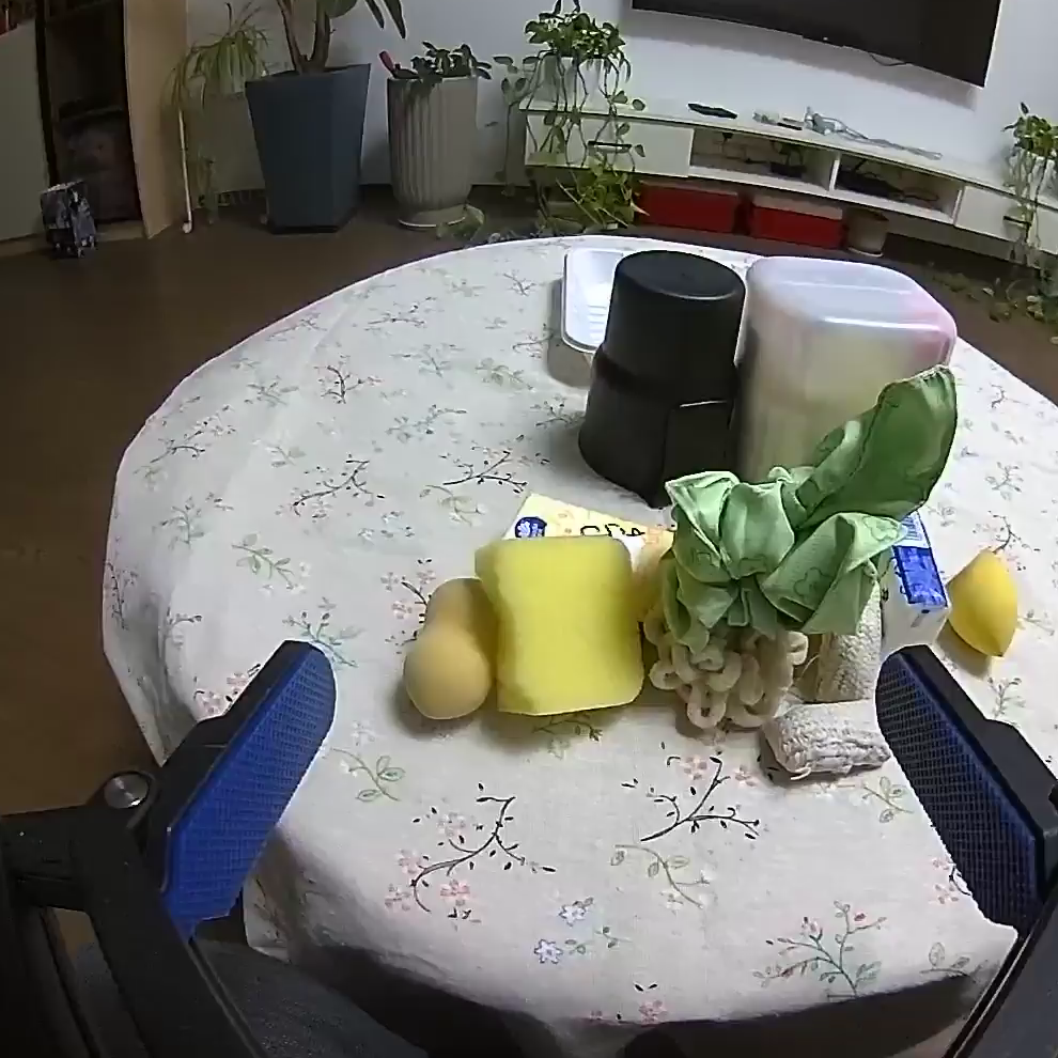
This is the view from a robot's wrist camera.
Trading the positions of the yellow sponge and the beige knotted scrubber, which of them, the yellow sponge or the beige knotted scrubber, moves to the right?
the yellow sponge
When the yellow sponge and the beige knotted scrubber are slid together sideways, which edge of the beige knotted scrubber makes contact, left or right?
left
Would tapping the green cloth at <806, 545> from the left move it closer to the middle of the image?
no
